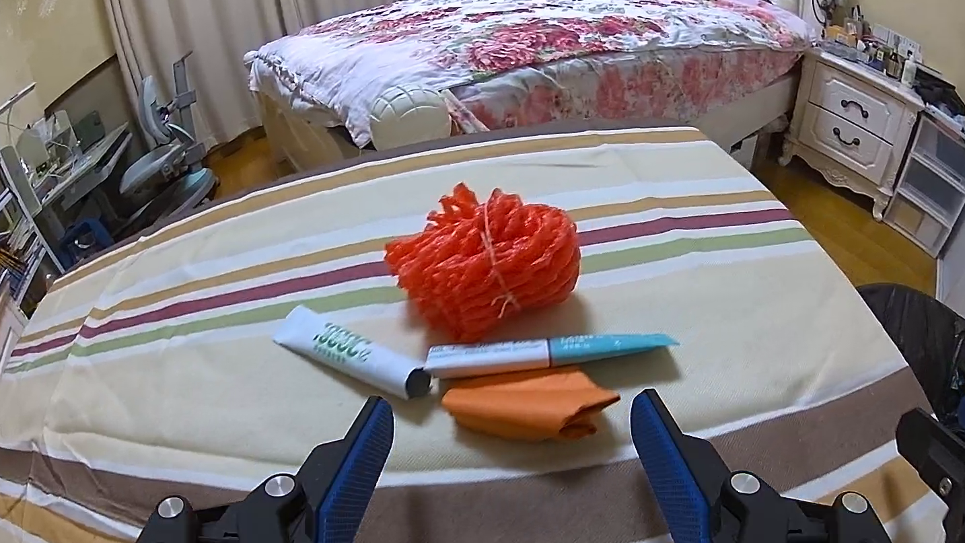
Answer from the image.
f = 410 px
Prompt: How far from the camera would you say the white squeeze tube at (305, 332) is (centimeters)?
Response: 17.7 centimeters.

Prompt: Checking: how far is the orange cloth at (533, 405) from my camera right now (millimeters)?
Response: 126 millimeters.

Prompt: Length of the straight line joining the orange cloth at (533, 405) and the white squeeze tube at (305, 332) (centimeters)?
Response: 11.7 centimeters.

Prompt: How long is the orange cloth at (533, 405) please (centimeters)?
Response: 5.5 centimeters.

